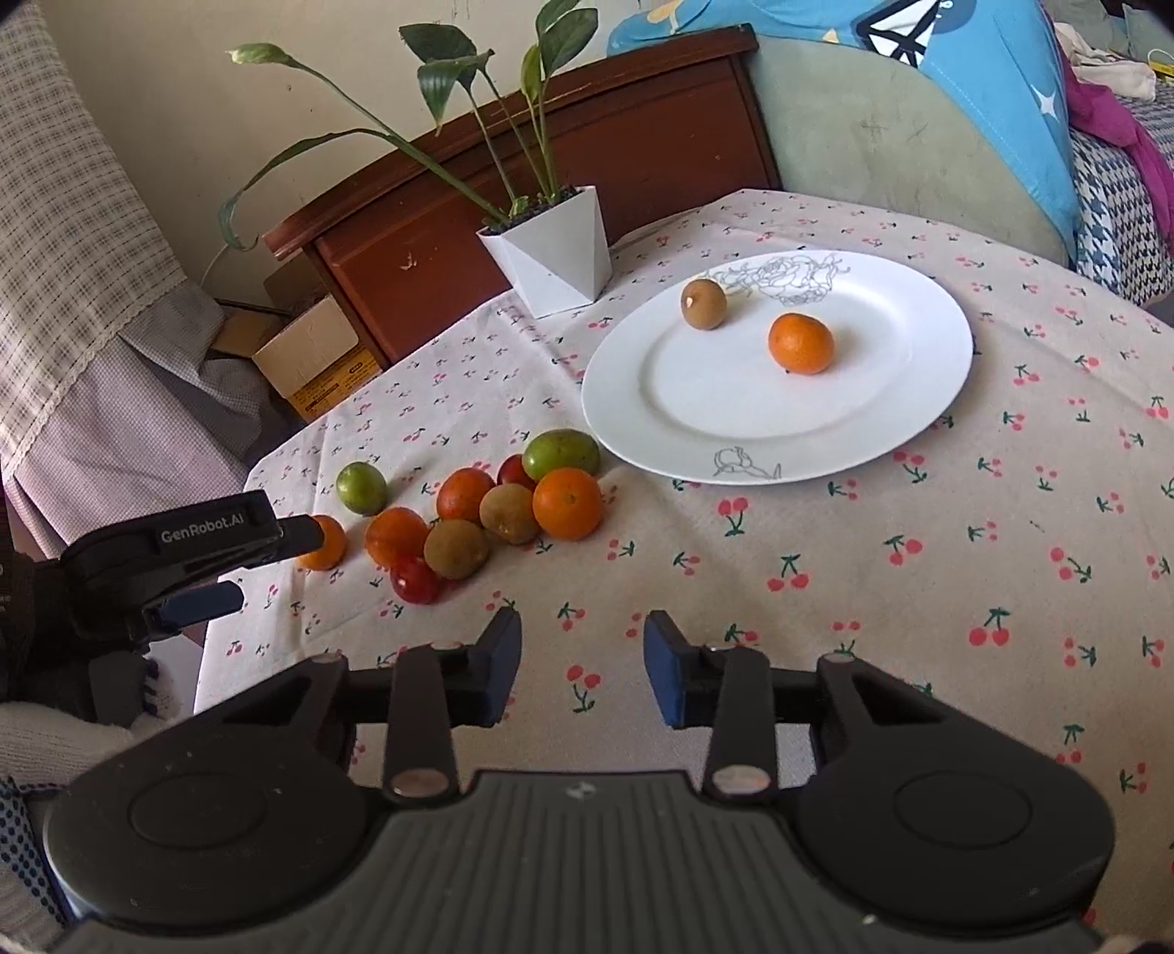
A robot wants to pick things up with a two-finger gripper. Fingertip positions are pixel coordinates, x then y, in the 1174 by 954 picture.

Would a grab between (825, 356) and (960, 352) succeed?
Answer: No

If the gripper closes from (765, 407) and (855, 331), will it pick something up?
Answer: Yes

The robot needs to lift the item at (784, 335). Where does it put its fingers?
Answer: [[756, 367], [852, 360]]

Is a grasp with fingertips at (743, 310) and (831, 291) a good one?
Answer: No

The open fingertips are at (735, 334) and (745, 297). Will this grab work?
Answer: No

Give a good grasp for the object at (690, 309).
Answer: [[663, 327], [753, 305]]

